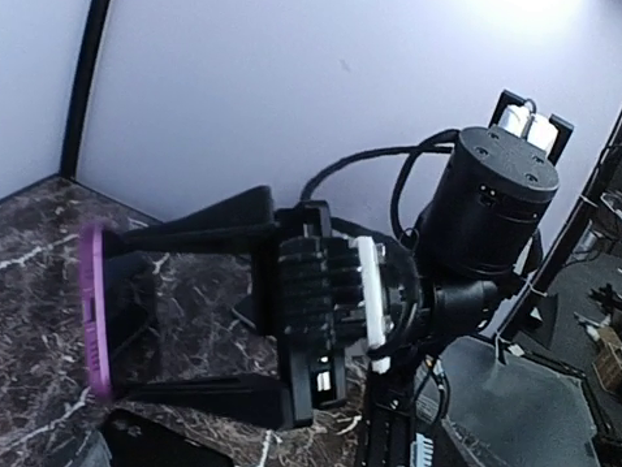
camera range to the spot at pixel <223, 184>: 33.9 inches
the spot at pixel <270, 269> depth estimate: 9.0 inches
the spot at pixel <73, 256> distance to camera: 25.2 inches
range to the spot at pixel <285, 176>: 32.7 inches
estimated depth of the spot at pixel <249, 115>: 31.4 inches
